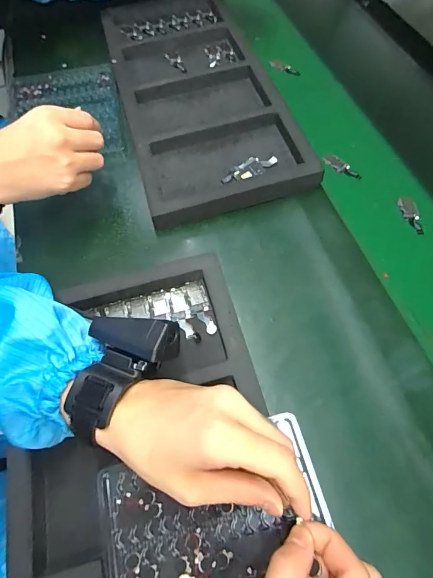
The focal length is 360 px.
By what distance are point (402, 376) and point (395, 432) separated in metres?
0.052

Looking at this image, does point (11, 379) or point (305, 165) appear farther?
point (305, 165)

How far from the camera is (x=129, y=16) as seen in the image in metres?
0.661

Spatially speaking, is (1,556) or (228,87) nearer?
(1,556)

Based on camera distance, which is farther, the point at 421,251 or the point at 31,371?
the point at 421,251

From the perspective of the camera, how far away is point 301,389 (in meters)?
0.356

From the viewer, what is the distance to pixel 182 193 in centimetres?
44.8

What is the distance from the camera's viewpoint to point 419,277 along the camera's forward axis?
40.7 centimetres

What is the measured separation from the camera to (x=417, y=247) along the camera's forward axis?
428 millimetres

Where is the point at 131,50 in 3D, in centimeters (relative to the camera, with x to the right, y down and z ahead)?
(-14.5, -40.9, 60.6)

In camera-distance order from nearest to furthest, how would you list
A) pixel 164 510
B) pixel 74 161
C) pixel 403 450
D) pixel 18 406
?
pixel 18 406
pixel 164 510
pixel 403 450
pixel 74 161

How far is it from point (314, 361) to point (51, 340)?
0.799ft

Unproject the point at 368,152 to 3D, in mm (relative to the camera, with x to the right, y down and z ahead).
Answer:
(225, -201, 518)

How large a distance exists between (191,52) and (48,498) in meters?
0.659

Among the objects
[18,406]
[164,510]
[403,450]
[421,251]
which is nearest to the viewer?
[18,406]

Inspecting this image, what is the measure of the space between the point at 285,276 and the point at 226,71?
0.362m

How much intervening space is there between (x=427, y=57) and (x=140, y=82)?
52.4 centimetres

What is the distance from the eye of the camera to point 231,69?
0.554 metres

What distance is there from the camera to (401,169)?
49.6cm

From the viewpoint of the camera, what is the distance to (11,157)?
0.358 meters

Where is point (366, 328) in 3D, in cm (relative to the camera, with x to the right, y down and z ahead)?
(15.7, 4.0, 37.4)

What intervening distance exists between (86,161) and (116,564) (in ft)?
1.201

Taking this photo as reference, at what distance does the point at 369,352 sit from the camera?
363 millimetres
